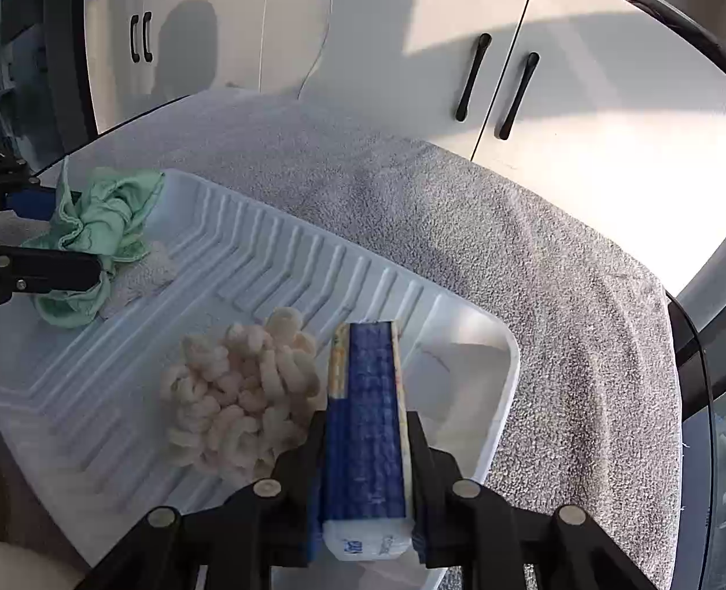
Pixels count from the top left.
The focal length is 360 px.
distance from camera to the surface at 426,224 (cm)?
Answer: Around 27.5 cm.
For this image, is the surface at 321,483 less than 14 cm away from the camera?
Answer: Yep.
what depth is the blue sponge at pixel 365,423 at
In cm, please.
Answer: I'd say 9.5 cm.
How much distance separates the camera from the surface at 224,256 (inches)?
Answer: Estimated at 8.5 in.
